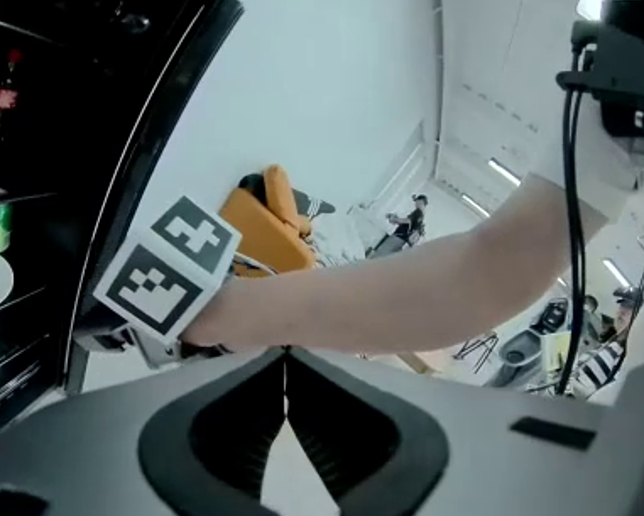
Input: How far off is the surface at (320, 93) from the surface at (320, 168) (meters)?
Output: Straight line: 0.701 m.
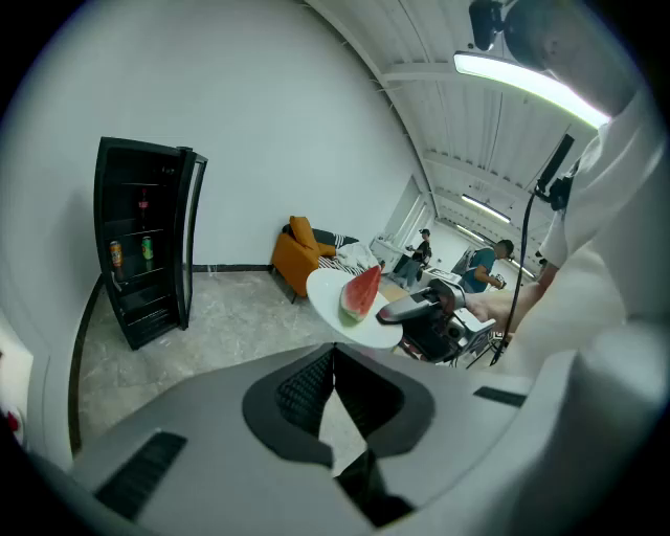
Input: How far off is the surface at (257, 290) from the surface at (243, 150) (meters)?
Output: Straight line: 1.281 m.
